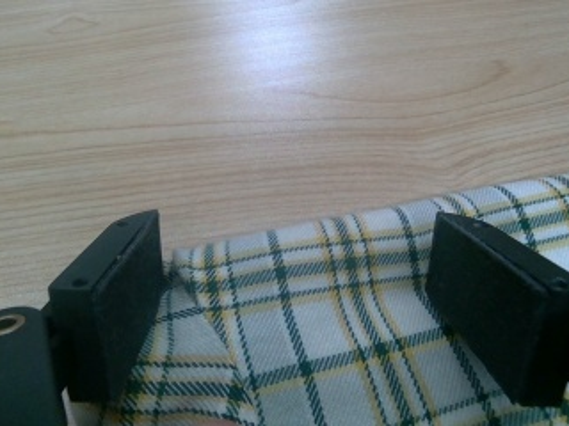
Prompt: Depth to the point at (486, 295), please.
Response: 3.0 in

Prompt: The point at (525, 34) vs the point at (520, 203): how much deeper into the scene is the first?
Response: 2.9 in

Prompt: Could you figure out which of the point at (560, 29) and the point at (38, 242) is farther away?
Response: The point at (560, 29)

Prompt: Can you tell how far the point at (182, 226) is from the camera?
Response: 4.6 in

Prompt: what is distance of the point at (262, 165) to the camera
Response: 5.2 in

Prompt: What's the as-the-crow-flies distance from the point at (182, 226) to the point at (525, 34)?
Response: 6.8 in

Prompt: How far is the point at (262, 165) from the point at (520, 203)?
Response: 3.0 in

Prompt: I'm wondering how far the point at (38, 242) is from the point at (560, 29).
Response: 9.0 in

